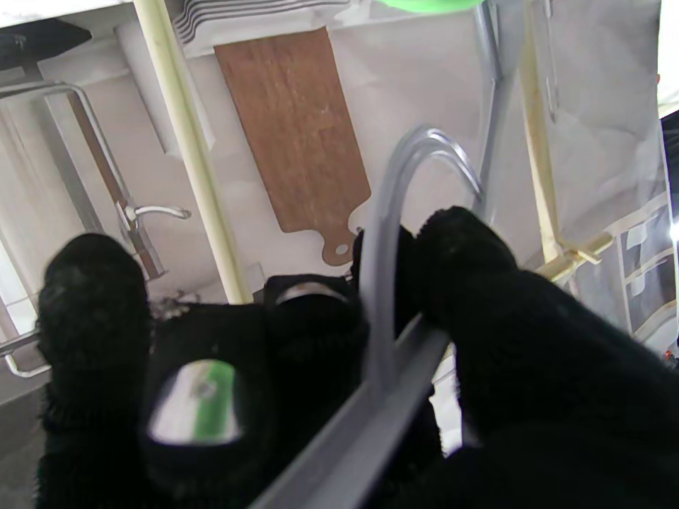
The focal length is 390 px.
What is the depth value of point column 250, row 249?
approximately 18.6 inches
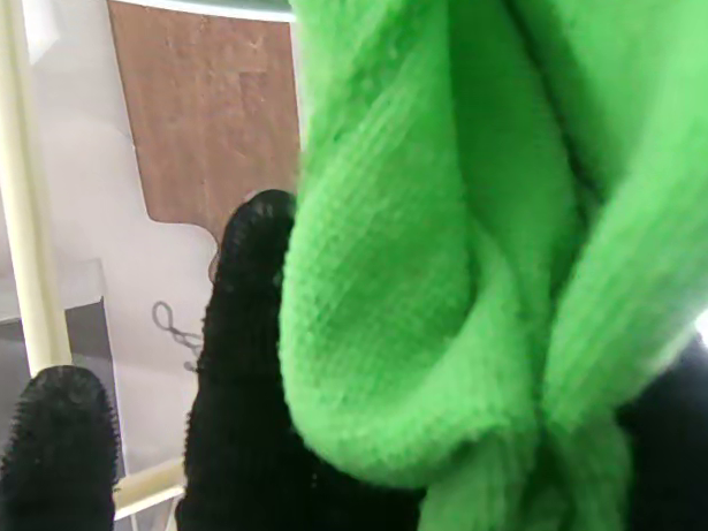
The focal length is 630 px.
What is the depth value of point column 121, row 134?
approximately 19.2 inches
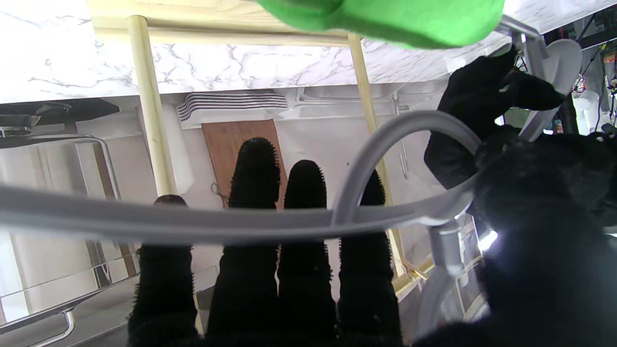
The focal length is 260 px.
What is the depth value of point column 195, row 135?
approximately 19.2 inches
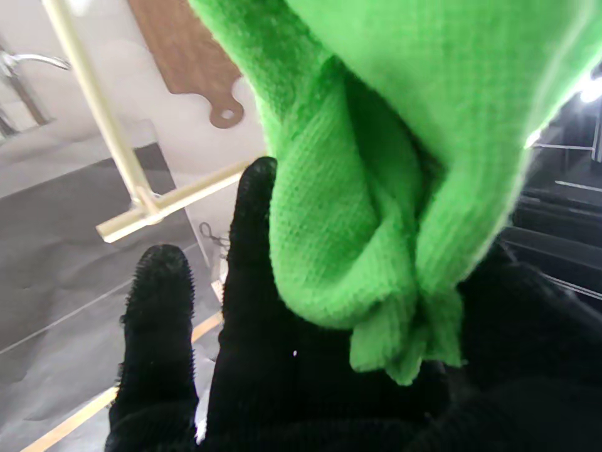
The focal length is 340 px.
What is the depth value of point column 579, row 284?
approximately 89.8 inches
